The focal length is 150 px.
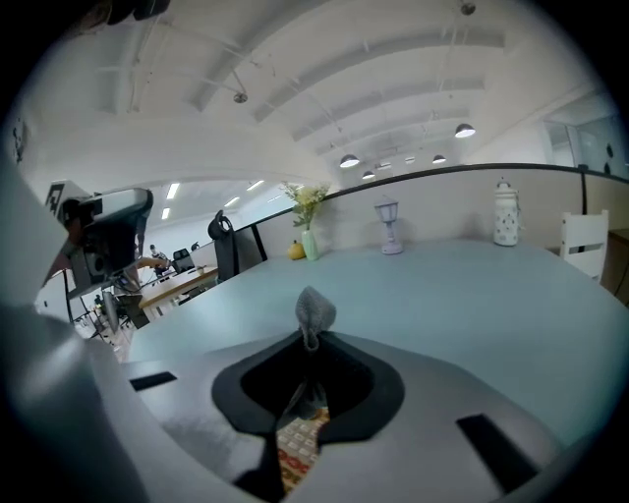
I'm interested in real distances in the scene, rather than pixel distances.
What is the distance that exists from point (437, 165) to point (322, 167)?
422.6 centimetres

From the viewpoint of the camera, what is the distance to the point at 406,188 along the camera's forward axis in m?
0.461

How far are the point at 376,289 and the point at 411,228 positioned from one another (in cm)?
35.4

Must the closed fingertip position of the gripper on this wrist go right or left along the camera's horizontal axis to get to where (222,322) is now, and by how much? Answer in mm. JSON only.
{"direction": "left", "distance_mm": 219}

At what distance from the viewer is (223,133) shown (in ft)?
6.940

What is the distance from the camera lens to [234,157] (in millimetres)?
2397

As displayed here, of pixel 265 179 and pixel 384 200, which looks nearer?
pixel 384 200

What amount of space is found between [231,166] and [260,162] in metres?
0.755

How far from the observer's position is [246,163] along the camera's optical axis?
2622 millimetres

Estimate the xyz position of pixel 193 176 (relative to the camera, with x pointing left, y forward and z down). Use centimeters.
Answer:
(202.5, 185.9, -132.2)

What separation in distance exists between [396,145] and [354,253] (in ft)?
20.142

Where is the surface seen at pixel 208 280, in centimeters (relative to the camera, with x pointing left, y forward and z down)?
(92.1, 111.0, 21.2)

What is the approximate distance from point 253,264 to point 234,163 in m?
2.588

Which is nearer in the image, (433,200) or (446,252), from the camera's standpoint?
(446,252)

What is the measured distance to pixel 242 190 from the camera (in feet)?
15.830

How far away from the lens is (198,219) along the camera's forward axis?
452.4 cm

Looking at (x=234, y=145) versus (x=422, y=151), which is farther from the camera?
(x=422, y=151)

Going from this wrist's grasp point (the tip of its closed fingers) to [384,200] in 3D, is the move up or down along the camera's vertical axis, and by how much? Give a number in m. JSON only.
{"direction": "up", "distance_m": 0.223}

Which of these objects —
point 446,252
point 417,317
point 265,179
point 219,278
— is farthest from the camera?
point 265,179

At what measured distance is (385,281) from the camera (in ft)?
1.029

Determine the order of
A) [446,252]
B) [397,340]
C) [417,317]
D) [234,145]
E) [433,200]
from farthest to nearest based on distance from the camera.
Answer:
1. [234,145]
2. [433,200]
3. [446,252]
4. [417,317]
5. [397,340]

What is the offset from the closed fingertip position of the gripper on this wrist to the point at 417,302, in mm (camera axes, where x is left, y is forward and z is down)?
(-182, 112, 26)

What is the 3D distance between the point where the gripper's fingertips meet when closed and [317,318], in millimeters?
12

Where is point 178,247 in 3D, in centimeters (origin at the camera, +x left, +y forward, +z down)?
(469.2, 399.2, -30.7)

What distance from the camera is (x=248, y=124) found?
96.47 inches

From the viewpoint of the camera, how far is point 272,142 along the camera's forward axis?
3089mm

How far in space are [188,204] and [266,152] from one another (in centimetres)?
329.4
